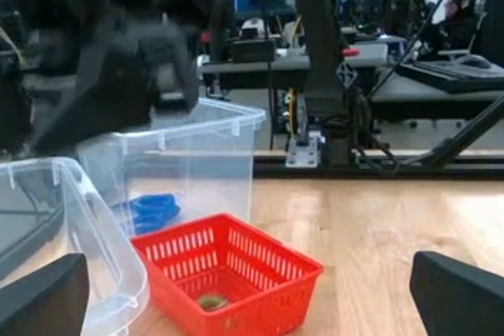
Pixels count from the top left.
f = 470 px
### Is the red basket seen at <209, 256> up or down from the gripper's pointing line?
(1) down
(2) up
1

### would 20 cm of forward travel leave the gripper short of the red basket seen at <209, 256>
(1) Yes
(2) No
1

